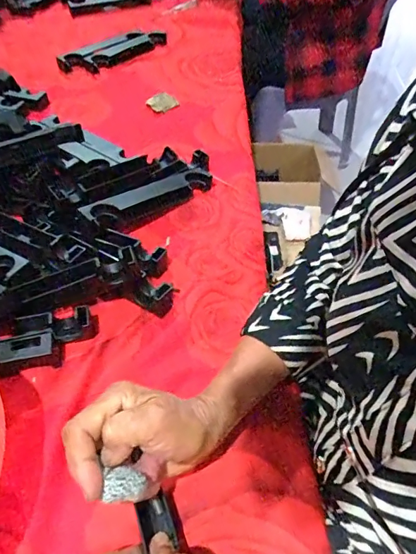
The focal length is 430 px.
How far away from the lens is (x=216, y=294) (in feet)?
1.58

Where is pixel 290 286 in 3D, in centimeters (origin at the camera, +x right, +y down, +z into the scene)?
(7.6, 0.9, 39.2)

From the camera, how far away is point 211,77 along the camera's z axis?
0.88 meters

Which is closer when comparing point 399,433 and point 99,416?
point 399,433

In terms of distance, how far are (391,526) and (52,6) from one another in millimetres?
1270

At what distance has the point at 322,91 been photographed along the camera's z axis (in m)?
1.19

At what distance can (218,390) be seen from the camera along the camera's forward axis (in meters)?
0.33

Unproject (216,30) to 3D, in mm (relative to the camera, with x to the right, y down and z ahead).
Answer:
(21, -574, 1000)

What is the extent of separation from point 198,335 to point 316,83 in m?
0.97

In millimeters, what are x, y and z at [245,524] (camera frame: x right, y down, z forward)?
(29, 192, 334)

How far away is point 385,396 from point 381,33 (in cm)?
118.0

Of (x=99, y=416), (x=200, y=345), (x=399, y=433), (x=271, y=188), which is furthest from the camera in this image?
(x=271, y=188)

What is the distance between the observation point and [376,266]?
26.6 cm

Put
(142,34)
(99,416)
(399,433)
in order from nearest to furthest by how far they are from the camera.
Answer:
(399,433), (99,416), (142,34)

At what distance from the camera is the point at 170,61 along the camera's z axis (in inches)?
35.93

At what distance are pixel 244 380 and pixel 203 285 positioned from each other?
16.4 cm

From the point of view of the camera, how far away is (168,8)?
104.7cm

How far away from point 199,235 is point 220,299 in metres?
0.12

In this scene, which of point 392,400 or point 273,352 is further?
point 273,352

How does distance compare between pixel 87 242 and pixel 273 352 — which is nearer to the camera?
pixel 273 352

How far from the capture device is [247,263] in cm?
52.1

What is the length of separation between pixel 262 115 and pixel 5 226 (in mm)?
965

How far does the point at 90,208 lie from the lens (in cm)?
50.6
